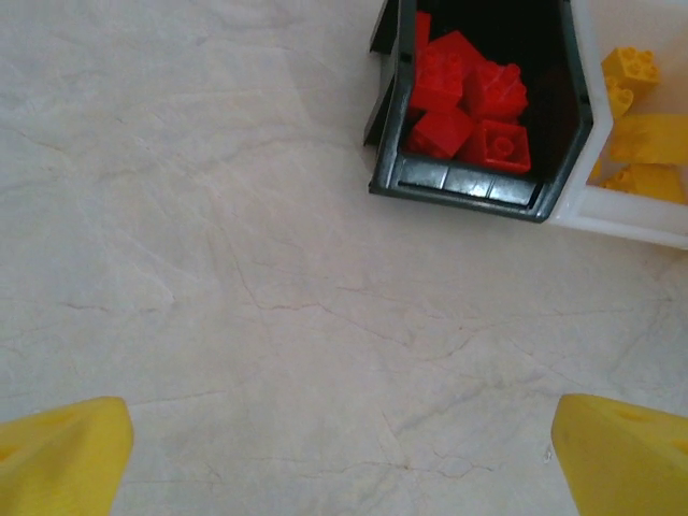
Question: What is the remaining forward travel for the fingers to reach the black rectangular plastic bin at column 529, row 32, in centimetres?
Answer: around 27.7 cm

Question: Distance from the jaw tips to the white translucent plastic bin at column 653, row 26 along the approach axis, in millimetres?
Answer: around 298 mm

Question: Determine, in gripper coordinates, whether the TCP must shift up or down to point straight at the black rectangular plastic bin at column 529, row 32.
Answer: up

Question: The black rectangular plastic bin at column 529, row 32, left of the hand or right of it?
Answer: right

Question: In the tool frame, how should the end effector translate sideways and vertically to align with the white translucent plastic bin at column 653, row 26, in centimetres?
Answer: right 24.2 cm and up 9.2 cm

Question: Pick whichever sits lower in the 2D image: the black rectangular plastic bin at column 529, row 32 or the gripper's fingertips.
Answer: the gripper's fingertips

